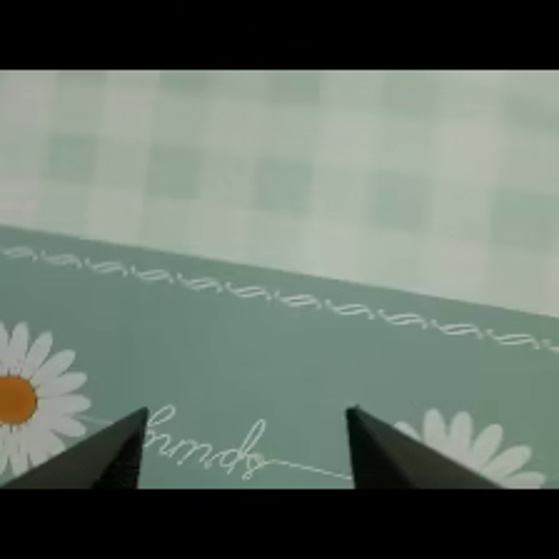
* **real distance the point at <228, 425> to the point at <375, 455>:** 25.3cm
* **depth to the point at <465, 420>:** 38.6cm
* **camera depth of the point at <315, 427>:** 40.1cm
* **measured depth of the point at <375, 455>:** 16.6cm
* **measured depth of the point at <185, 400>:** 41.6cm
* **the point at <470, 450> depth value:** 38.6cm
